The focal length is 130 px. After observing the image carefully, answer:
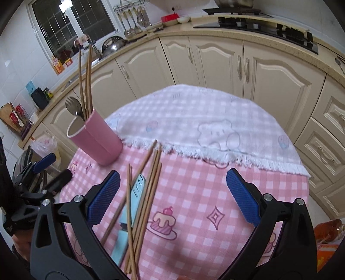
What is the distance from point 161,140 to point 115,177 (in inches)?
6.57

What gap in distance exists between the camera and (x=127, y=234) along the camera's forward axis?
0.156 m

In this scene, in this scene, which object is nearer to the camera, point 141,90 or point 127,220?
point 127,220

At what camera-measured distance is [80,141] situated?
0.661ft

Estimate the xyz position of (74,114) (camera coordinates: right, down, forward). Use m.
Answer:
(-0.216, -0.041, 0.229)

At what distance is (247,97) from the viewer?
0.656m

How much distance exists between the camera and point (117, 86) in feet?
3.339

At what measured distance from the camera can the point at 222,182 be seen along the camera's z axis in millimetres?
181

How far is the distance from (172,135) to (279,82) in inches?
21.15

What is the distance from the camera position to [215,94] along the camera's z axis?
0.300 m

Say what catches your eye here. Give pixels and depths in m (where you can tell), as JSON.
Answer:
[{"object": "metal spork", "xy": [74, 107], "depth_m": 0.227}, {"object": "white fringed towel", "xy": [193, 122], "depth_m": 0.266}, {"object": "pink checked tablecloth", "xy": [193, 193], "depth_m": 0.183}, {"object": "light-blue knife", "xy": [135, 195], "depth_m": 0.201}, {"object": "orange packet", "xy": [325, 252]}, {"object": "pink cup", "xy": [98, 141], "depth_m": 0.223}]

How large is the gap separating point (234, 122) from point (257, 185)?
0.125 meters

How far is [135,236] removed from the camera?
153 mm

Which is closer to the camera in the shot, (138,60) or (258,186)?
(258,186)

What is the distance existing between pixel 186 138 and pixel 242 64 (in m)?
0.556

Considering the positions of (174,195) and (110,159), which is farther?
(110,159)

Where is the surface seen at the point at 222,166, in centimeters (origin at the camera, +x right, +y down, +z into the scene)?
(7.6, 5.4, 19.6)

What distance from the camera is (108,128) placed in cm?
25.0
